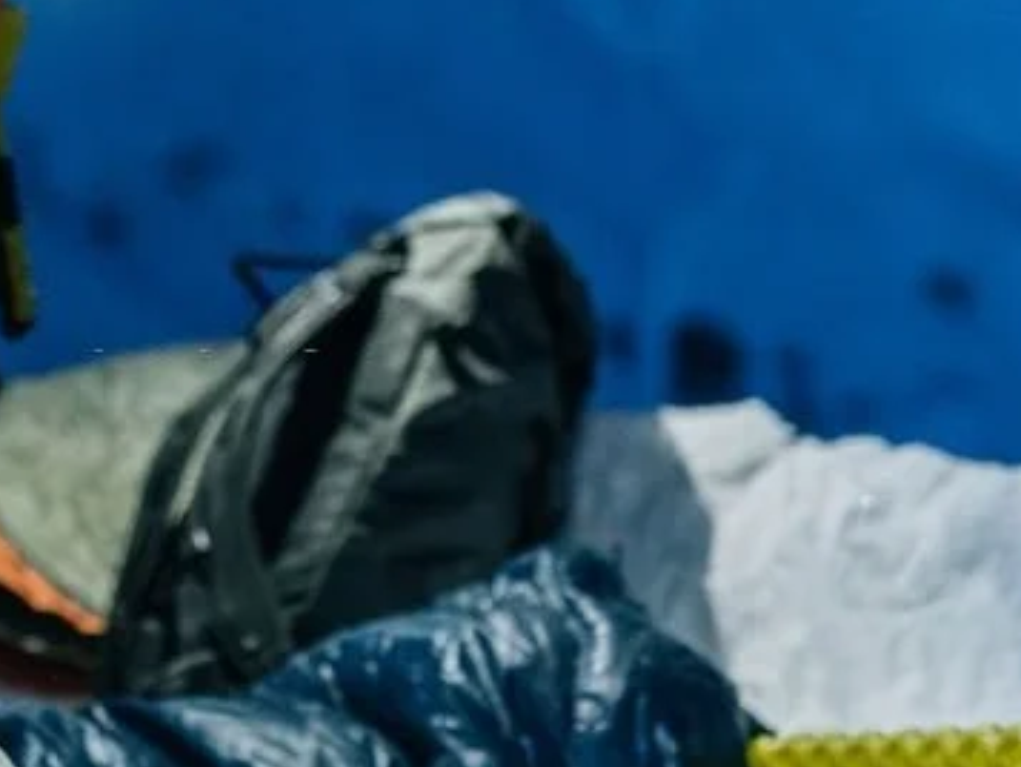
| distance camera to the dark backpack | 330 centimeters |
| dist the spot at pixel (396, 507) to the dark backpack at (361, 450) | 6 centimeters |
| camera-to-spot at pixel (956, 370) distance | 358 centimeters |
